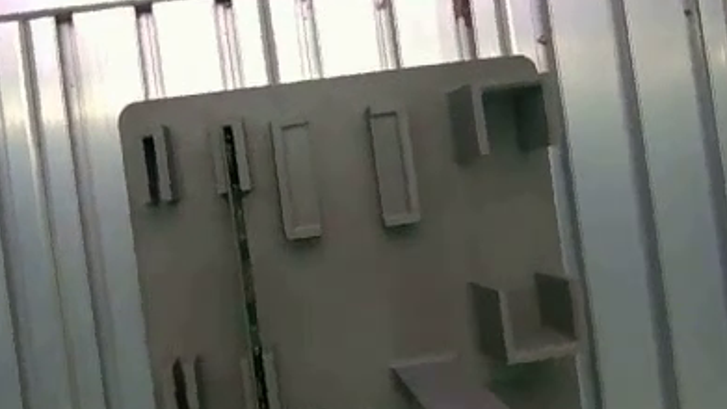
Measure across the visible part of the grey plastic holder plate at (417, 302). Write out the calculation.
Physical span ≈ 19.8 cm
Opposite edges: (147, 326), (563, 278)
Span in pixels = √((563 − 147)² + (326 − 278)²) = 419 px
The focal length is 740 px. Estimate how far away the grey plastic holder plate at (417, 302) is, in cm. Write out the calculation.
Distance from the camera = focal length × physical span ÷ span in pixels = 740 × 19.8 ÷ 419 = 35.0 cm
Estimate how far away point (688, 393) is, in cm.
37.1
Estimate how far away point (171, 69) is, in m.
0.37
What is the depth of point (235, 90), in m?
0.36
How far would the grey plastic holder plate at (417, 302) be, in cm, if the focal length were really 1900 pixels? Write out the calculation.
Distance from the camera = focal length × physical span ÷ span in pixels = 1900 × 19.8 ÷ 419 = 89.8 cm
